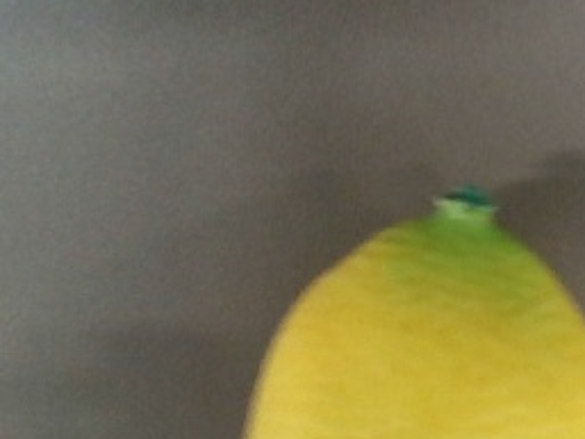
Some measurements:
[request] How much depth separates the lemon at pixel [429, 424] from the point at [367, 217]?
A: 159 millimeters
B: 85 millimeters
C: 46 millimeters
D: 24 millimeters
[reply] C
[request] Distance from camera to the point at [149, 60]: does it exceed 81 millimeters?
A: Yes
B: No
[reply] A
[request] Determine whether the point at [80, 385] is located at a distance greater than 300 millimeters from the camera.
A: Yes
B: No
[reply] B
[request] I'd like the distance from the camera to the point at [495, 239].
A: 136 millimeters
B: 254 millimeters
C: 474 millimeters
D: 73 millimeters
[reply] A
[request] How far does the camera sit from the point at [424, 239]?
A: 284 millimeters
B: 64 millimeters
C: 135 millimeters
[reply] C
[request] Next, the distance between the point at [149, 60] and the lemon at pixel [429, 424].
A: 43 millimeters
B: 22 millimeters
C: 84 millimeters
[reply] C
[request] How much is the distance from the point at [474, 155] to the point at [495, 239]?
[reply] 22 millimeters
